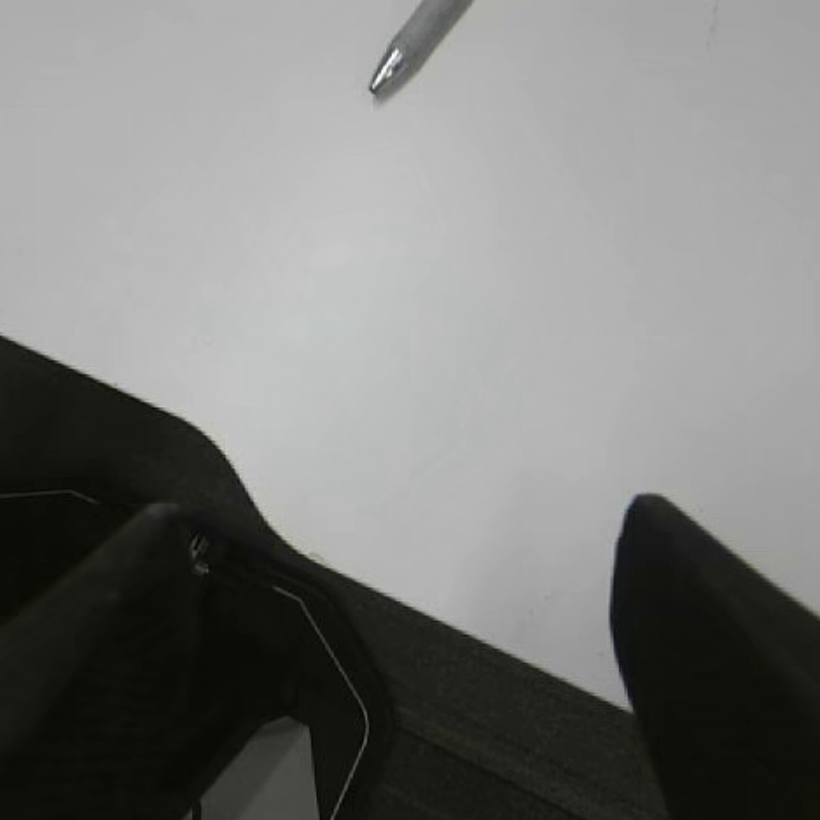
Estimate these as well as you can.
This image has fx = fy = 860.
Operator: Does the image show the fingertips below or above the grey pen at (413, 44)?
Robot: below
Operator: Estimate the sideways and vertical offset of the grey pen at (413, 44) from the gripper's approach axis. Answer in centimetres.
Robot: right: 0.7 cm and up: 5.7 cm
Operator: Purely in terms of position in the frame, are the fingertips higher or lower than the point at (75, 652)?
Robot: higher
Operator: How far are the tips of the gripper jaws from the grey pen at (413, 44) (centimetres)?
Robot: 23.7 cm
